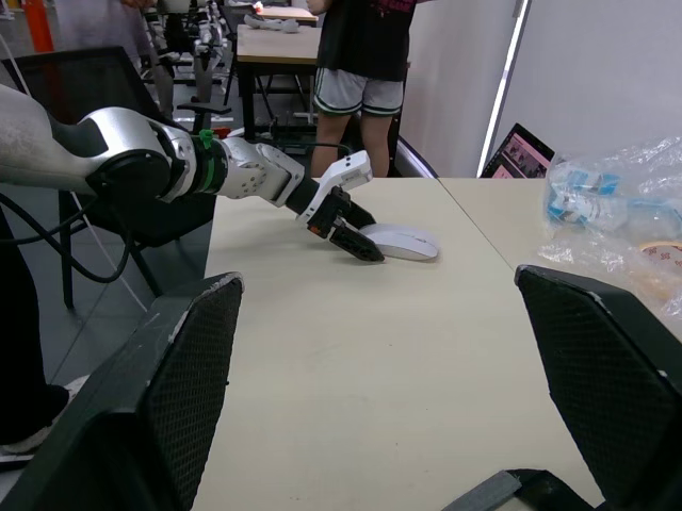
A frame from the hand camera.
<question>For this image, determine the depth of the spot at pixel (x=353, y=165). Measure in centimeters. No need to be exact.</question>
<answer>Roughly 50 cm.</answer>
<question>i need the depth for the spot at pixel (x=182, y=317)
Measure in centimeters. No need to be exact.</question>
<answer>Roughly 7 cm.</answer>
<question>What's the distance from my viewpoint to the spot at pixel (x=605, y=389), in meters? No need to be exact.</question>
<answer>Roughly 0.07 m.</answer>
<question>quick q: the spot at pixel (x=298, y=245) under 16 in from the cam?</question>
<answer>No.</answer>
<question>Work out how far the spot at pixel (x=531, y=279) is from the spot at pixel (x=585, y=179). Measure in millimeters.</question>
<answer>Roughly 750 mm.</answer>
